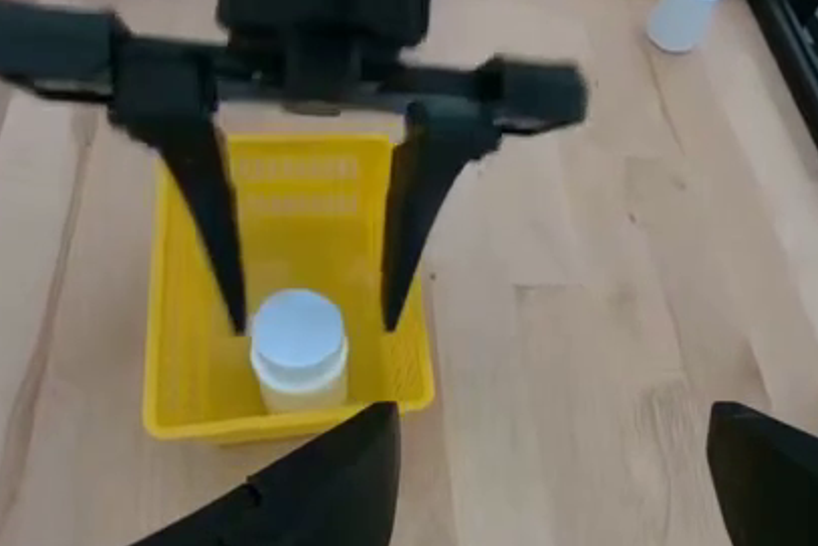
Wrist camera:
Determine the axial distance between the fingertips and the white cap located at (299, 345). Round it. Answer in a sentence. Looking down the gripper's axis, the fingertips are behind the white cap located at (299, 345) by 5 inches.
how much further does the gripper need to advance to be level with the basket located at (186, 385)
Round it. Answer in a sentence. For the fingertips to be even with the basket located at (186, 385), the arm must advance 7 inches.
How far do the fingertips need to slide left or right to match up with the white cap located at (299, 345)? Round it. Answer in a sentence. Lining my fingers up with the white cap located at (299, 345) takes a sideways move of 3 inches left.
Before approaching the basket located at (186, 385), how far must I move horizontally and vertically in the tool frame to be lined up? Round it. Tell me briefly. Go 6 inches left and 3 inches down.
